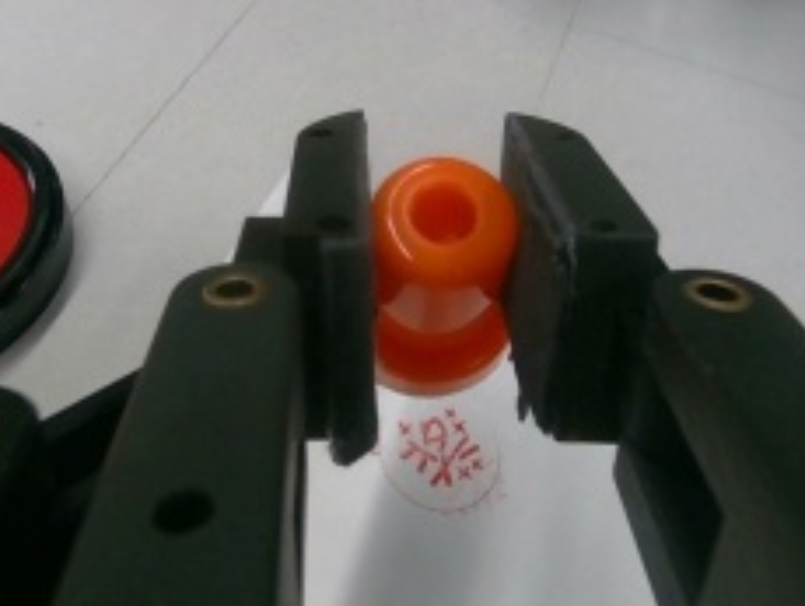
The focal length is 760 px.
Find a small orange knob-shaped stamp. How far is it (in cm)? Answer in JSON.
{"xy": [439, 208], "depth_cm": 9.6}
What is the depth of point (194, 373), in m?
0.062
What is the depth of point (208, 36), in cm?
22.0
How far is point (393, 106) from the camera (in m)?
0.208
